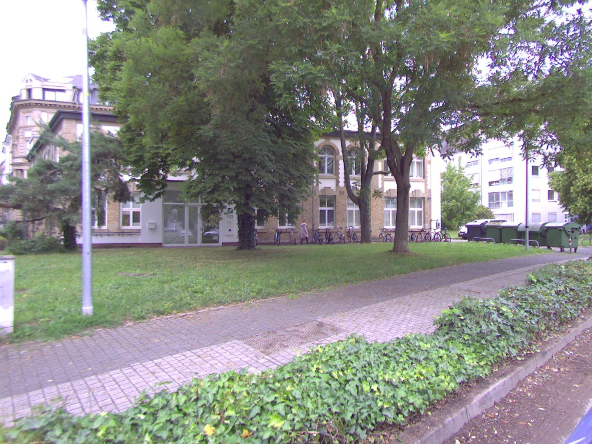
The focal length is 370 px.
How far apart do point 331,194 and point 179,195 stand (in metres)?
14.1

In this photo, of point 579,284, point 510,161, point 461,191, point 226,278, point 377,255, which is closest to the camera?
point 579,284

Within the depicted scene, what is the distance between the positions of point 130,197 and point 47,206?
358cm

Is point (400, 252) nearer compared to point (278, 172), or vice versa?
point (278, 172)

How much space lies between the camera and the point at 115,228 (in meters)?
23.0

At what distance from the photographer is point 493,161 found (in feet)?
168

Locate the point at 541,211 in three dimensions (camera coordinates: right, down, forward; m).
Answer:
(32.24, -1.38, 46.64)

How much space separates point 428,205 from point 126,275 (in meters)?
23.0

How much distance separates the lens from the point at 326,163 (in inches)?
1024

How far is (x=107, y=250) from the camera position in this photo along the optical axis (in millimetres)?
18593

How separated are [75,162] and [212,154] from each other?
865 centimetres

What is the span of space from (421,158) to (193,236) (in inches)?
692

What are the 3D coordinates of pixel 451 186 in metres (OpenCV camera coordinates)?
(17.89, -3.92, 41.24)

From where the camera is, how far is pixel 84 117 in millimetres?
5257

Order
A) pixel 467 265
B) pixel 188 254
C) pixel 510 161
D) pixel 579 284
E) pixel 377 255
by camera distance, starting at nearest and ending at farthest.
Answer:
pixel 579 284, pixel 467 265, pixel 377 255, pixel 188 254, pixel 510 161

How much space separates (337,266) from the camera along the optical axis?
10.4 metres

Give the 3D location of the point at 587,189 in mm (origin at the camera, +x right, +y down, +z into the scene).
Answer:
(25466, -2713, 30797)

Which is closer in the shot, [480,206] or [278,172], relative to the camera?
[278,172]

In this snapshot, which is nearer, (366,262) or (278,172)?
(366,262)

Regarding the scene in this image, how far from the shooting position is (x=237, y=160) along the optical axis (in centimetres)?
1096

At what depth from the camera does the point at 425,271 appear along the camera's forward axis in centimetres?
955

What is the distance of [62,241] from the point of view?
58.4 feet

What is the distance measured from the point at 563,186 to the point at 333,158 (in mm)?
25266
